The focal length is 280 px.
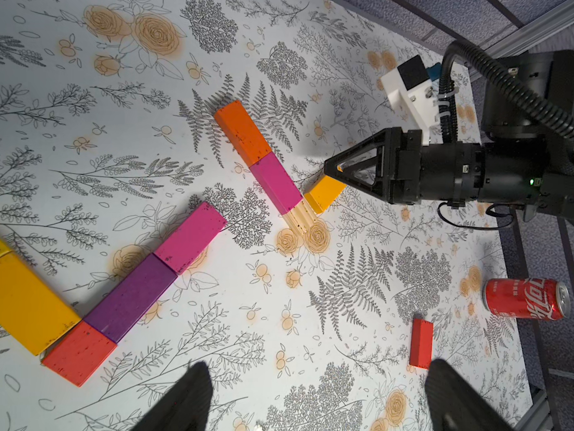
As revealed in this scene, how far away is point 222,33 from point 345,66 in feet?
0.605

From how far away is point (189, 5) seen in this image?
30.8 cm

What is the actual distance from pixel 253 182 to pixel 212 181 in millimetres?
43

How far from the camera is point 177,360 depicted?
0.252m

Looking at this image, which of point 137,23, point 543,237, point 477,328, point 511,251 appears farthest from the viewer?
point 511,251

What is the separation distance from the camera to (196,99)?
0.296m

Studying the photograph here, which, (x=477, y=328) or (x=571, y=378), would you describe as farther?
(x=571, y=378)

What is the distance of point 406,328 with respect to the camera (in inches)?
15.42

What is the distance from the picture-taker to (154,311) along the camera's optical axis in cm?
25.0

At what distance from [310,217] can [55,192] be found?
0.224 m

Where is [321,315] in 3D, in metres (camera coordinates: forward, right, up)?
(0.327, 0.042, -0.109)

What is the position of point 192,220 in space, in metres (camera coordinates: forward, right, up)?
(0.261, -0.082, -0.004)

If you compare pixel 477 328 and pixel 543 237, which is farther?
pixel 543 237

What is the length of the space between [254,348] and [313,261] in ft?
0.355

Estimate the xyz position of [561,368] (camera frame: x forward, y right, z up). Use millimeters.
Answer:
(543, 588, -306)

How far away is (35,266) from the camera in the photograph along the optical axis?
8.66 inches

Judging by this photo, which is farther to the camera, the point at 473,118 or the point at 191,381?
the point at 473,118

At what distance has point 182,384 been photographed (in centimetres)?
8.5

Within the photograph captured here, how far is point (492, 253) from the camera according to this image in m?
0.549

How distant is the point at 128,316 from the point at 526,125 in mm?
345

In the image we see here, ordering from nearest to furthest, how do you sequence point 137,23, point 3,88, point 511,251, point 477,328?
point 3,88
point 137,23
point 477,328
point 511,251

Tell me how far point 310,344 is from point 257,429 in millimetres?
89

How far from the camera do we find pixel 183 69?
11.59 inches
